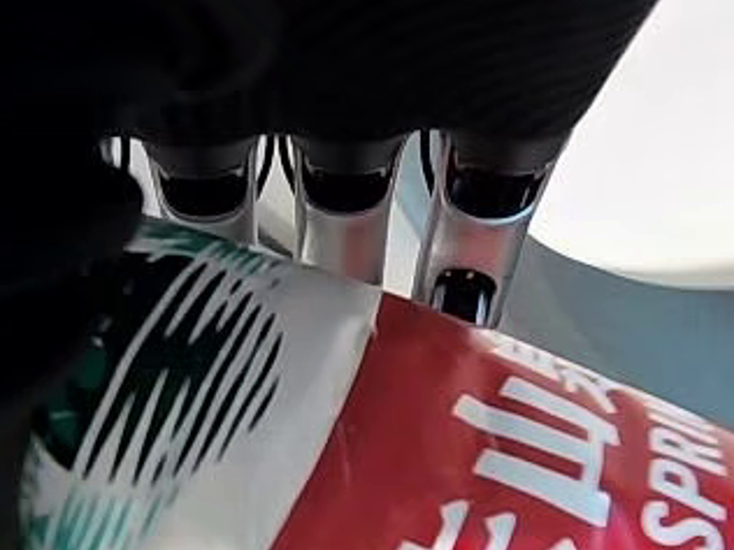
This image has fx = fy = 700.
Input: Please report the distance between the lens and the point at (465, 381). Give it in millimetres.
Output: 87 mm
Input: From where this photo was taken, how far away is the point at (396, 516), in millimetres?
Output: 76 mm
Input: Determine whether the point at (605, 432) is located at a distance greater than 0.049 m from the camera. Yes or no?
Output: yes
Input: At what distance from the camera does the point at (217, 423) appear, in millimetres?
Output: 77 mm
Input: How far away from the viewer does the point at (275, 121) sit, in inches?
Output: 3.1 in
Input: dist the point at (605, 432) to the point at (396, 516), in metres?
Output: 0.028 m
